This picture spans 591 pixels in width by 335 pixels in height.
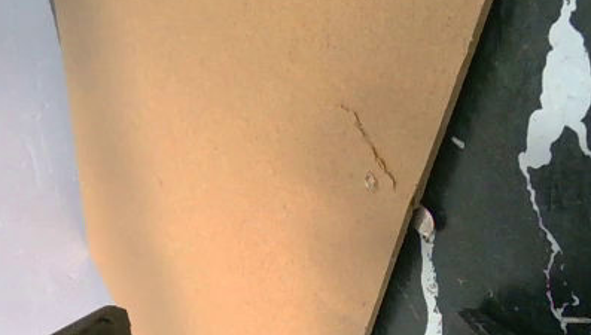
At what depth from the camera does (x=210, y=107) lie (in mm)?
242

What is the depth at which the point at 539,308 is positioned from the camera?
0.414 feet

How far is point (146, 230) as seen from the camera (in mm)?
366

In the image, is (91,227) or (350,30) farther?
(91,227)

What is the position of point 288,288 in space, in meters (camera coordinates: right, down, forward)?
(-0.003, 0.042, 0.223)

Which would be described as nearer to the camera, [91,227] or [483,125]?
[483,125]

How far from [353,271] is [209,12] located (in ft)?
0.33

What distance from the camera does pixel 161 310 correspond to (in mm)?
385

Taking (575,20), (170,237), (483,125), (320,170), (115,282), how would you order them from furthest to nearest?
(115,282), (170,237), (320,170), (483,125), (575,20)

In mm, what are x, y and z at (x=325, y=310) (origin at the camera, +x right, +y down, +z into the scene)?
(10, 46, 202)

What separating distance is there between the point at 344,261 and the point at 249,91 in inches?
2.53

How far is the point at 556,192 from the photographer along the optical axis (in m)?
0.12

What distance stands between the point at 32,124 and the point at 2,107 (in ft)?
0.07

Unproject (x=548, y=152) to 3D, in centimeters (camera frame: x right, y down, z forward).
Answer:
(4.6, -0.3, 11.7)

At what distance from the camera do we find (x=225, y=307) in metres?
0.28

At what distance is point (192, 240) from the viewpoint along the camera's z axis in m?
0.30

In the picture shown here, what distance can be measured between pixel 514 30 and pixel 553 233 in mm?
38

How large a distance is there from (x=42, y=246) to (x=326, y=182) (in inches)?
14.55

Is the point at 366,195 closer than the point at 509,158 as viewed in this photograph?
No

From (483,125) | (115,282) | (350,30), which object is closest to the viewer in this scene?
(483,125)

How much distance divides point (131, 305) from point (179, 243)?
0.16 m

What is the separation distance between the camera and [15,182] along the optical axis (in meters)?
0.47

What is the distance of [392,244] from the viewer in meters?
0.16
